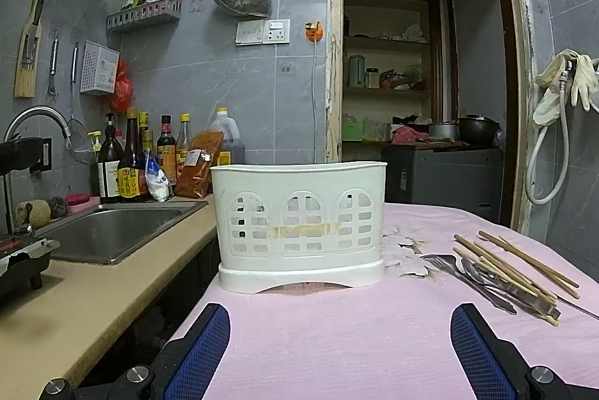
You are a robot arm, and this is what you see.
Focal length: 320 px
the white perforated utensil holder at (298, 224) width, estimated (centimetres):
11.7
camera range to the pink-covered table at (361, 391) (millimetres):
181
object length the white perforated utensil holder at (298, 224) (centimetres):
17.5
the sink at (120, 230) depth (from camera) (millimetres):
714
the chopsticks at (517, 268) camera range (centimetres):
37.3
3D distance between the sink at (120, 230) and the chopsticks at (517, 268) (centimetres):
88.3
